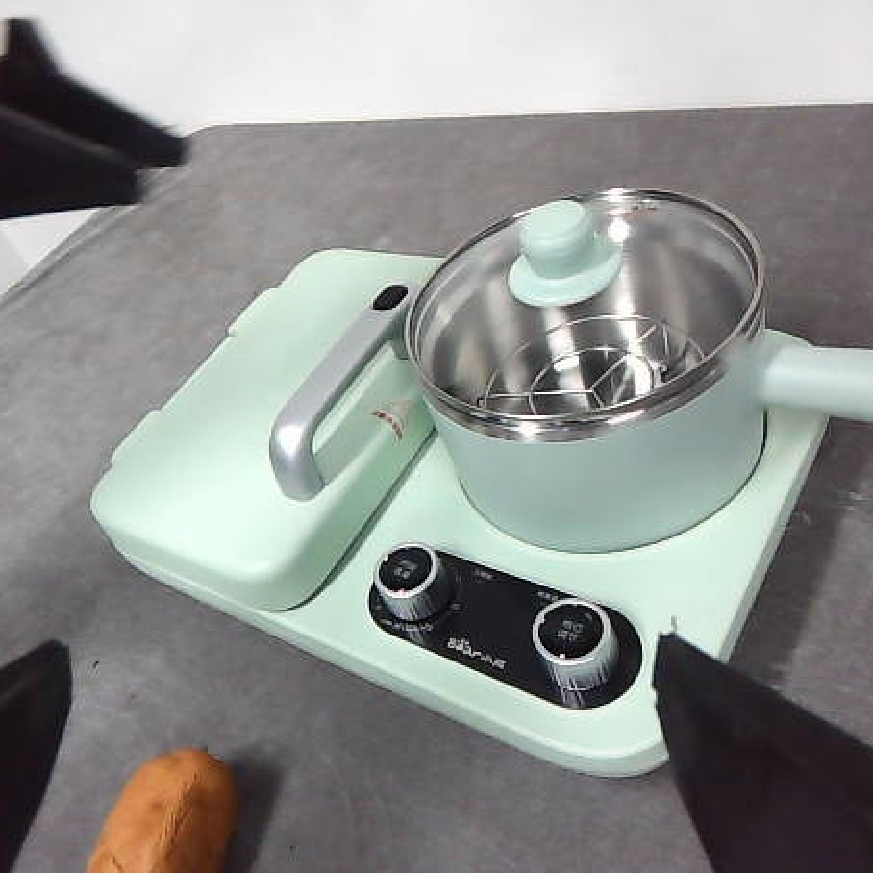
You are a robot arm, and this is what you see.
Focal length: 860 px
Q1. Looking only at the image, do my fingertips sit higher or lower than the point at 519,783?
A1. Higher.

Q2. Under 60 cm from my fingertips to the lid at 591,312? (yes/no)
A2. Yes.

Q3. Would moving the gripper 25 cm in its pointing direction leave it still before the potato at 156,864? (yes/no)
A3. No.

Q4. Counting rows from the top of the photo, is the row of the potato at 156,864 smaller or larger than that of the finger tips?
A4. Larger.

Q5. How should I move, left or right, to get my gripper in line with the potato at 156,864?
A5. left

